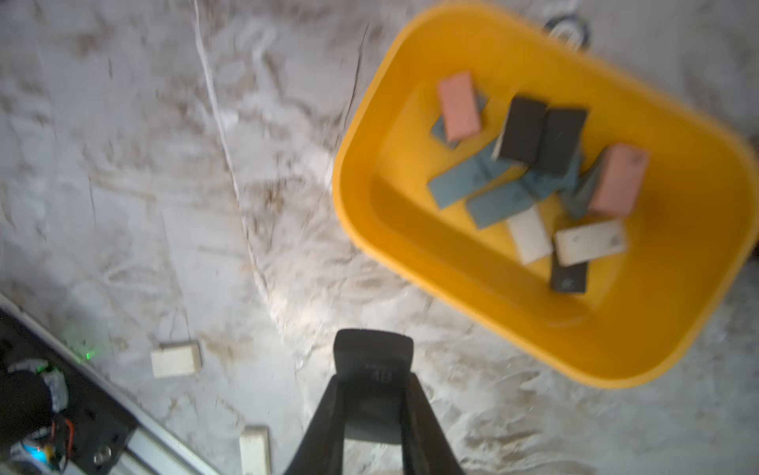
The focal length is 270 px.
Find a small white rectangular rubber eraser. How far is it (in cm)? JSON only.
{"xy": [591, 241], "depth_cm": 20.2}
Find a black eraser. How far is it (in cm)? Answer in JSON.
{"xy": [565, 119], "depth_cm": 19.0}
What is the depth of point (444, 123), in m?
0.216
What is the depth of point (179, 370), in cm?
25.6
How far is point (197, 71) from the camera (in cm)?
25.2
